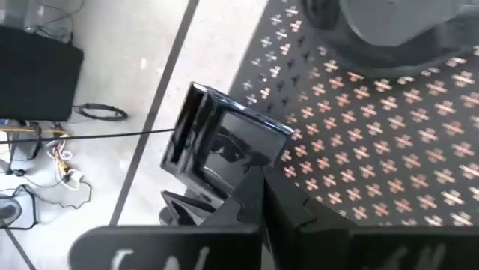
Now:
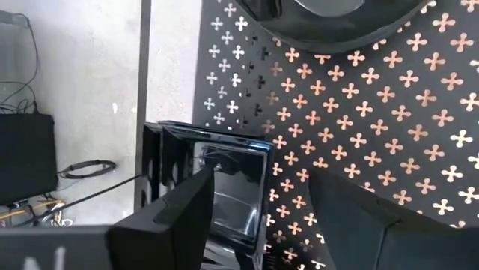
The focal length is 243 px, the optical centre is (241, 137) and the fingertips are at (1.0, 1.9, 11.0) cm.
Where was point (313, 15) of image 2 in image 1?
[358, 38]
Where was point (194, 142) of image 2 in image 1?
[225, 113]
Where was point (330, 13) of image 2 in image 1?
[373, 42]
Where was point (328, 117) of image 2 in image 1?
[343, 126]
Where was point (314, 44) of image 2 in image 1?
[353, 63]
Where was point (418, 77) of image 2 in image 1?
[428, 117]
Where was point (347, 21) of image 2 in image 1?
[386, 52]
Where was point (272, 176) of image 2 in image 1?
[281, 161]
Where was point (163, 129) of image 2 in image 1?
[207, 91]
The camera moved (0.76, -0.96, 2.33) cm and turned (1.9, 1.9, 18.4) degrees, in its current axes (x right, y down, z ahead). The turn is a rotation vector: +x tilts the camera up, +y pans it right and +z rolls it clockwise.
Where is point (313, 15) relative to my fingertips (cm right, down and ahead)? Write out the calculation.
Same point in image 1: (358, 38)
Lens distortion: small
Corrected for the turn = (358, 38) rotated by (-1.9, -1.9, -18.4) degrees = (312, 19)
Disparity in y = 19 - 15 = 4 px, too small to triangulate
Estimated depth ≈ 11.4 cm
Right of the camera = (x - centre x) × depth / focal length = (313 - 241) × 11.4 / 243 = 3.4 cm
Down from the camera = (y - centre y) × depth / focal length = (15 - 137) × 11.4 / 243 = -5.7 cm
From the fingertips = (right, down, depth) - fingertips = (3.4, -5.7, 11.4) - (1.0, 1.9, 11.0) = (2.4, -7.6, 0.4) cm
Would the fingertips close on that exact spot? no
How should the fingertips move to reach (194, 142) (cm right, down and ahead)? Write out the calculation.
Same point in image 1: (225, 113)
Lens distortion: small
Corrected for the turn = (225, 113) rotated by (-1.9, -1.9, -18.4) degrees = (212, 128)
Disparity in x = 212 - 194 = 18 px
Pixels from centre = 212 - 241 = -29 px
Depth = (focal length × move right - pixels from centre × move ahead) / disparity = (243 × 0.76 - (-29) × 2.33) / 18 = (184.68 - (-67.57)) / 18 = 252.25 / 18 = 14.0 cm
Right of the camera = (x - centre x) × depth / focal length = (194 - 241) × 14.0 / 243 = -2.7 cm
Down from the camera = (y - centre y) × depth / focal length = (142 - 137) × 14.0 / 243 = 0.3 cm
From the fingertips = (right, down, depth) - fingertips = (-2.7, 0.3, 14.0) - (1.0, 1.9, 11.0) = (-3.7, -1.6, 3.0) cm
Would the fingertips close on that exact spot? no
